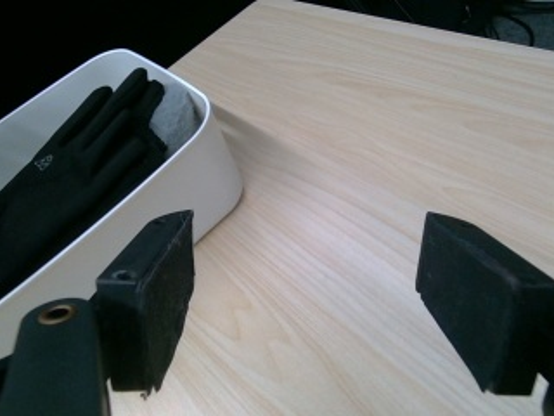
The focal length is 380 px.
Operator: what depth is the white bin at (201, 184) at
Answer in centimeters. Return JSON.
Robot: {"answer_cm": 27.7}
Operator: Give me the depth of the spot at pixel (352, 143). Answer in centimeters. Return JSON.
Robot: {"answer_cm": 34.2}
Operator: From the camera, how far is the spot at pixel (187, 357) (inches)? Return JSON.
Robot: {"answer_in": 10.4}
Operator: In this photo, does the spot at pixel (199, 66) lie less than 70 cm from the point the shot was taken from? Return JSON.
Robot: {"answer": true}
